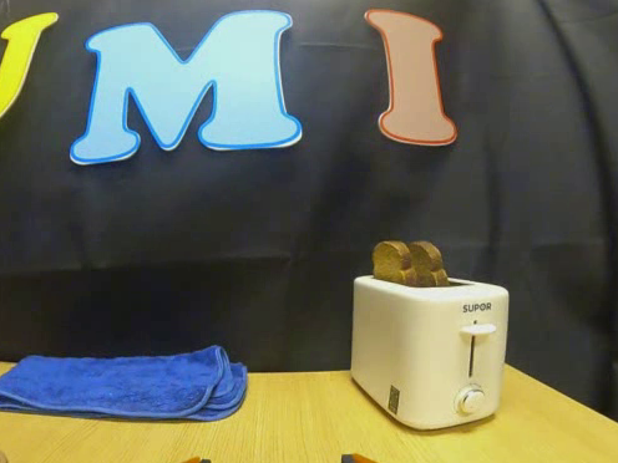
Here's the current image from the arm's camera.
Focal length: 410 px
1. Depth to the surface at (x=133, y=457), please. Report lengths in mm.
around 287 mm
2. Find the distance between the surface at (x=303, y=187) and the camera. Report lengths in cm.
around 58.1 cm
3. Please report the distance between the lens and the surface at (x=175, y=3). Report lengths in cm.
around 57.8 cm
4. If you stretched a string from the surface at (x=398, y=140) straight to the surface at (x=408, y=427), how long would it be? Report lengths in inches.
around 18.7 in
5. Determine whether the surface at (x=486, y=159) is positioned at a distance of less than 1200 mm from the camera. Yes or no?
yes
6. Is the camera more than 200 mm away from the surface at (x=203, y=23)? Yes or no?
yes
